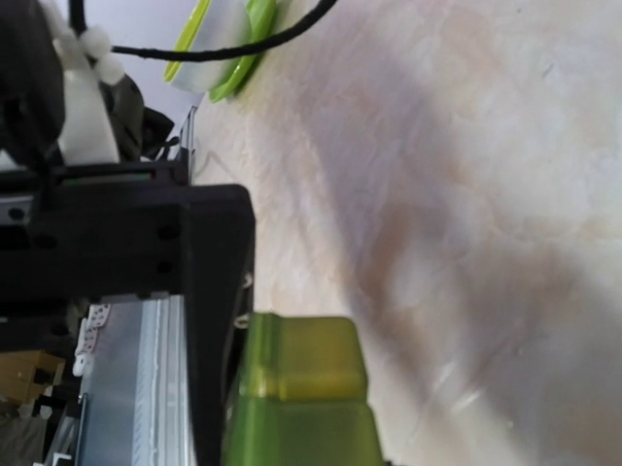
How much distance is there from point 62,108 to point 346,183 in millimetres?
148

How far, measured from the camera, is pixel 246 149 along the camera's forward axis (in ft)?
1.363

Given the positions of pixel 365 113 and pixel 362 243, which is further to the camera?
pixel 365 113

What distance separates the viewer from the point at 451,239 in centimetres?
16.5

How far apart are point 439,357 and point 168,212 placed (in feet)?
0.315

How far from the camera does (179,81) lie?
0.476 m

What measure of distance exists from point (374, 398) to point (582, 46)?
0.137m

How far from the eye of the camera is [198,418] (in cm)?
11.9

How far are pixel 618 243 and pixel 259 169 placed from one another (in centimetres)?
28.3

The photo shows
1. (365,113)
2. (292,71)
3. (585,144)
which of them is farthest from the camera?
(292,71)

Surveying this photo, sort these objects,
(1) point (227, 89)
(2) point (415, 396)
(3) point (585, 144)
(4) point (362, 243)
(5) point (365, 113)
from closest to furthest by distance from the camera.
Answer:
(3) point (585, 144) → (2) point (415, 396) → (4) point (362, 243) → (5) point (365, 113) → (1) point (227, 89)

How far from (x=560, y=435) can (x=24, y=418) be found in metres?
3.009

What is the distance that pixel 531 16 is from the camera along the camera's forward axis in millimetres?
160

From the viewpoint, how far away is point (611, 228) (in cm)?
11.3

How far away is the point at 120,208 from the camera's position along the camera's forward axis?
0.472ft

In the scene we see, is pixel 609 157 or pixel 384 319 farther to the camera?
pixel 384 319

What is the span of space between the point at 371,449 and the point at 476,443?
0.213ft

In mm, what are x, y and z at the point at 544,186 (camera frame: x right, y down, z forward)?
(69, -14, 136)

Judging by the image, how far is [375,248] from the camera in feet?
0.665

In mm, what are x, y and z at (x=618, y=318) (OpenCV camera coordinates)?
(73, 20, 104)

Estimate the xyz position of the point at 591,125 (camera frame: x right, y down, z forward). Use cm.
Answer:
(8.0, -3.0, 12.7)

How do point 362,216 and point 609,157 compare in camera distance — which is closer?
point 609,157

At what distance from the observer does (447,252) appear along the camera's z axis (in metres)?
0.164
